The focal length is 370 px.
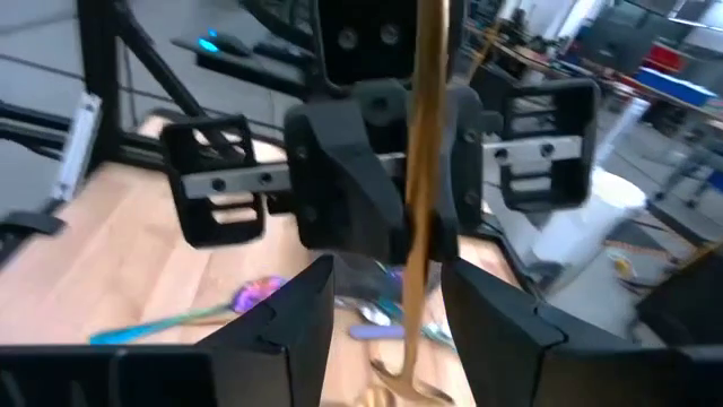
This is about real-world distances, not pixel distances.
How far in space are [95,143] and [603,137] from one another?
543.2 cm

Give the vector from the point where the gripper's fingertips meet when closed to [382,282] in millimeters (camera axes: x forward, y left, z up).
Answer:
(404, -21, -88)

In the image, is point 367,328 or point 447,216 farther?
point 367,328

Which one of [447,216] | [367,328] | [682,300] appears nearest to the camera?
[447,216]

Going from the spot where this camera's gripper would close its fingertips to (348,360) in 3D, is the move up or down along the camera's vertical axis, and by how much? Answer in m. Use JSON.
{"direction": "down", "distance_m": 0.167}

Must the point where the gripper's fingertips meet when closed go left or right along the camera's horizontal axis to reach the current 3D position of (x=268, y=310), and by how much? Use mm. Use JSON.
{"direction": "left", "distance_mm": 28}

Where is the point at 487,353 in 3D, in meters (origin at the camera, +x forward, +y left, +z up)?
(0.079, -0.028, -0.032)

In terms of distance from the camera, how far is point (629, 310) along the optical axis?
2.358m

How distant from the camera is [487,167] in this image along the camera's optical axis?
174 mm

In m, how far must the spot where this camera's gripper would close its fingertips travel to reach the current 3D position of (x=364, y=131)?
0.056

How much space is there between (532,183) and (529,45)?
569.9 centimetres

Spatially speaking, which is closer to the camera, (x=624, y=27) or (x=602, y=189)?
(x=602, y=189)

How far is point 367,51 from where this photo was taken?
0.559ft

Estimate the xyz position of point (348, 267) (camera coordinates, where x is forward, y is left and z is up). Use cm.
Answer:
(49.9, 1.5, -8.4)

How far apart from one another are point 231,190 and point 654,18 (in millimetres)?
5500

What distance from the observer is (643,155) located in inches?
201.06

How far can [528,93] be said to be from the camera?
161 mm

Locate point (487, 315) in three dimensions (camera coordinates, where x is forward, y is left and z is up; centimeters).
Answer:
(7.9, -2.7, -2.4)

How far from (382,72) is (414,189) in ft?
0.306

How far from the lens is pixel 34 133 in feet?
1.825

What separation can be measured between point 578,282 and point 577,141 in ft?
8.905

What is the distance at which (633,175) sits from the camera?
14.777 ft

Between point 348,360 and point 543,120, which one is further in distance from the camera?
point 348,360

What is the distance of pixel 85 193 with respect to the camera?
51.3cm

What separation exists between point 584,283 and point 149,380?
2.922 metres

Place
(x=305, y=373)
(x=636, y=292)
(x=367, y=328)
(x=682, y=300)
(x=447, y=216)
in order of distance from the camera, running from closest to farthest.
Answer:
(x=305, y=373), (x=447, y=216), (x=367, y=328), (x=682, y=300), (x=636, y=292)

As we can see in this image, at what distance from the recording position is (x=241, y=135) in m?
0.165
